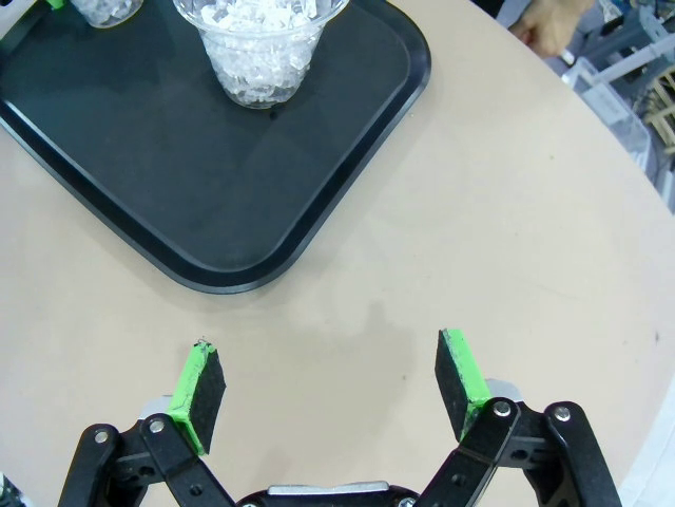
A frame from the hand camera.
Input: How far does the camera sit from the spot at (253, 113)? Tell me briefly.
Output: Somewhere near 254 mm.
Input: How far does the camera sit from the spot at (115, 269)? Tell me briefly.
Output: Somewhere near 230 mm.
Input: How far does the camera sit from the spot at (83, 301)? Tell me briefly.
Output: Somewhere near 223 mm.
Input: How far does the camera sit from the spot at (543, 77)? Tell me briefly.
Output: Somewhere near 304 mm.
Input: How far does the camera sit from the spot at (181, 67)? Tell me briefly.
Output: Somewhere near 255 mm.
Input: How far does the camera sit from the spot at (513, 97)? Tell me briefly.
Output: Somewhere near 293 mm.
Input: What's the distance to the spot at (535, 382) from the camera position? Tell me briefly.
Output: Maybe 261 mm.
